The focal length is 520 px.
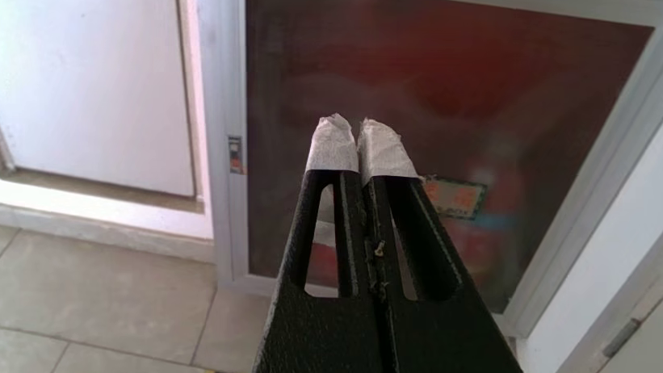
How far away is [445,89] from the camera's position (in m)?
0.749

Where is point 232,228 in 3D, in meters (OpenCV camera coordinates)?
(-0.196, 0.081, 1.020)

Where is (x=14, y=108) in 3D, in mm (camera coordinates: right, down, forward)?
(-743, -183, 1177)

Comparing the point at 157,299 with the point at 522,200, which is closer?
the point at 522,200

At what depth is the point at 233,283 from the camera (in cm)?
114.0

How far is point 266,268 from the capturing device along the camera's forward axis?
3.589 ft

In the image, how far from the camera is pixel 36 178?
1.302 metres

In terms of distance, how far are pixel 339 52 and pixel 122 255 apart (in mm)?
927

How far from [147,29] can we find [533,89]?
2.351ft

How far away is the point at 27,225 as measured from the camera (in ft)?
4.517

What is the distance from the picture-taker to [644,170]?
0.715m

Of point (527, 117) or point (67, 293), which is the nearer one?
point (527, 117)

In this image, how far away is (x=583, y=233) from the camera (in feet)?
2.770

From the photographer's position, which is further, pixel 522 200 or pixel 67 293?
pixel 67 293

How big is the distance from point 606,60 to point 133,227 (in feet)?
3.694

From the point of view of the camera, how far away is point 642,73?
2.201 ft

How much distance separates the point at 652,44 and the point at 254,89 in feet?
1.769

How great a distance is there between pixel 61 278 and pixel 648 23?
1336mm

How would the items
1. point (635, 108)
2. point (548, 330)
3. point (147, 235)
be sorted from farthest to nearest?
point (147, 235)
point (548, 330)
point (635, 108)

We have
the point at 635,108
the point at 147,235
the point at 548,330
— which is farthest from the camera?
the point at 147,235

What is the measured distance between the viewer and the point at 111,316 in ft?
4.099

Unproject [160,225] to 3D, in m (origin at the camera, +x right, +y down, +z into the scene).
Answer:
(-0.440, 0.099, 1.327)

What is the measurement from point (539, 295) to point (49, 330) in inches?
42.28
